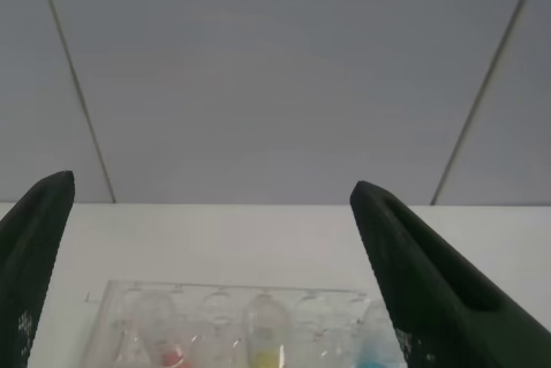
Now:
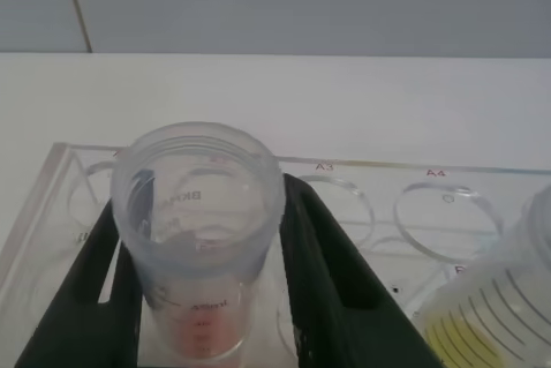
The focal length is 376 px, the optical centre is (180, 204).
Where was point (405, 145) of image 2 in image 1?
[274, 272]
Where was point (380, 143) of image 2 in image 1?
[262, 272]
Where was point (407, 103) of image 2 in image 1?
[279, 246]
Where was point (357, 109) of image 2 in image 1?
[252, 251]
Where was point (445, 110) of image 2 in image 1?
[299, 249]
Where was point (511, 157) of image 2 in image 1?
[327, 277]
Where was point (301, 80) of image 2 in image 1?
[223, 233]
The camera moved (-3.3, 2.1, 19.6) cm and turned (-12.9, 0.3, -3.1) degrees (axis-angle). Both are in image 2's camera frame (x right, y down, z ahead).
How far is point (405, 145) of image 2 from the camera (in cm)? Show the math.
Match in image 1: (274, 272)
Lens distortion: small
With the camera's turn undone = (274, 272) rotated by (12.9, -0.3, 3.1) degrees = (269, 191)
Disparity in x = 269 - 405 = -136 px
Pixels from centre = 269 - 180 = 89 px
Depth = (focal length × move right - pixels from centre × move ahead) / disparity = (376 × (-3.3) - 89 × 19.6) / (-136) = (-1240.8 - 1744.4) / (-136) = -2985.2 / (-136) = 21.9 cm
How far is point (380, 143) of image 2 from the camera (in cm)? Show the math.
Match in image 1: (262, 272)
Lens distortion: small
With the camera's turn undone = (262, 272) rotated by (12.9, -0.3, 3.1) degrees = (257, 191)
Disparity in x = 257 - 380 = -123 px
Pixels from centre = 257 - 180 = 77 px
Depth = (focal length × move right - pixels from centre × move ahead) / disparity = (376 × (-3.3) - 77 × 19.6) / (-123) = (-1240.8 - 1509.2) / (-123) = -2750 / (-123) = 22.4 cm
